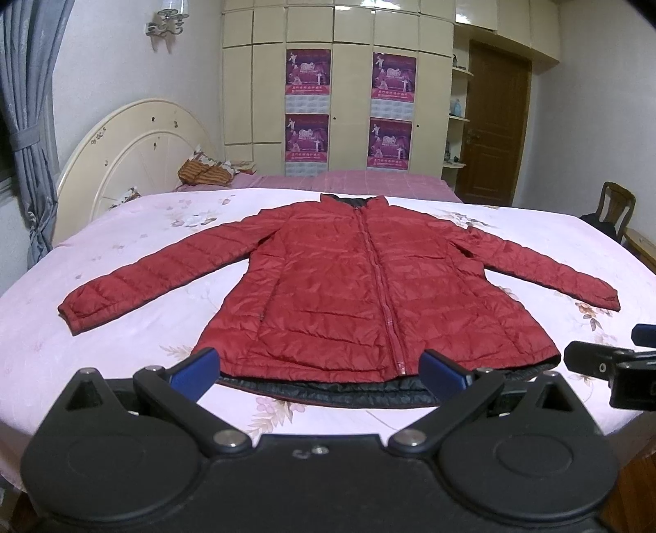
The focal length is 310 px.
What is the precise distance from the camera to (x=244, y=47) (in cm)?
185.5

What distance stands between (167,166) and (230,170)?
0.49m

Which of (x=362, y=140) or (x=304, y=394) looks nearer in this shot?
(x=304, y=394)

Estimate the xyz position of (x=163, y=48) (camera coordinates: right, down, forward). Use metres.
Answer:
(-0.916, -1.342, 1.195)

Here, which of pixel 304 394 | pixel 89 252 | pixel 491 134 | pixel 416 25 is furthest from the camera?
pixel 491 134

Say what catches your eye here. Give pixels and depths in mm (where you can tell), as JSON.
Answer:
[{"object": "red puffy jacket", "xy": [369, 287]}, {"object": "bed", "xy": [122, 328], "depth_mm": 355}]

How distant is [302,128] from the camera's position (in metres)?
2.28

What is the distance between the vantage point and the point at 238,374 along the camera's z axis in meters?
0.31

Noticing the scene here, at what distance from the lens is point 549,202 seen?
250.9 centimetres

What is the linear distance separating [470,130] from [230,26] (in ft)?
7.96

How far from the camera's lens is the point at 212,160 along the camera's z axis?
1784mm

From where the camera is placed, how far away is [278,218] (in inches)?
26.14

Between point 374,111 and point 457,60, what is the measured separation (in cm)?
114.7

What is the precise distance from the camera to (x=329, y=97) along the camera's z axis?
7.028 feet

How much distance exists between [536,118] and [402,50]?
1.75m

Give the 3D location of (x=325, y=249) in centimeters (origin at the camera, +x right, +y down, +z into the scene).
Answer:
(0.1, -6.2, 55.2)

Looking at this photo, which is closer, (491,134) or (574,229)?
(574,229)

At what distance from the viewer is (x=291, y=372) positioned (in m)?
0.31
